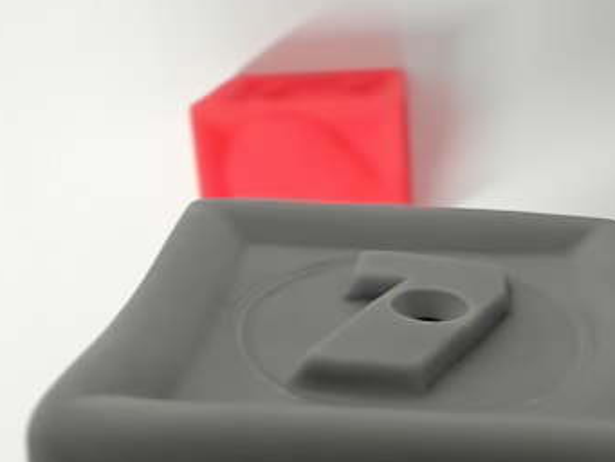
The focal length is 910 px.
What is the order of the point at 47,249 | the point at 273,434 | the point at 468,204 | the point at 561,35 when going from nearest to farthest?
1. the point at 273,434
2. the point at 561,35
3. the point at 468,204
4. the point at 47,249

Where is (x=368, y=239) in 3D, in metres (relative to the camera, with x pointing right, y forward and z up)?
(0.007, 0.107, -0.001)

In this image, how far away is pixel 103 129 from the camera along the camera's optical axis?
29.8 cm

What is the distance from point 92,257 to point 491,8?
15.2 cm

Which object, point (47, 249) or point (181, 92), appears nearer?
point (181, 92)

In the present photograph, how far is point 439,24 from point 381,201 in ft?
0.222

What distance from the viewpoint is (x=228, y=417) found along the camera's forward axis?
0.075m

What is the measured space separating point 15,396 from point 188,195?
3.81 inches

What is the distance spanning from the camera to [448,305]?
0.093 m

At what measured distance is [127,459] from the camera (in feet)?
0.247

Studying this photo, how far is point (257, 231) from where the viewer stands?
0.109 meters

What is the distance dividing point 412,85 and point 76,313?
0.447 feet

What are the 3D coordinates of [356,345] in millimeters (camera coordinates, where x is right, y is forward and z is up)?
(4, 83, -10)

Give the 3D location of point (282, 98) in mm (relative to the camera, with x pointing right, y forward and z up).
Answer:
(-7, 241, 35)

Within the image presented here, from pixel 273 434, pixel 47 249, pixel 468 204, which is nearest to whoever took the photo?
pixel 273 434

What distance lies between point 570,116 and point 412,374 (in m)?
0.215

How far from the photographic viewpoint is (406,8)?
27.3 cm

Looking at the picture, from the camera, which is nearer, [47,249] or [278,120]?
[278,120]

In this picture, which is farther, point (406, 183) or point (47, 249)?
point (47, 249)

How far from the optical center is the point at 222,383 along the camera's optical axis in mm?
81

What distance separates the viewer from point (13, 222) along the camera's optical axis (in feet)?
1.023

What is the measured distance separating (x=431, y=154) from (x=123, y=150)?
9.8 centimetres

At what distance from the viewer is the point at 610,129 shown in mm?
276
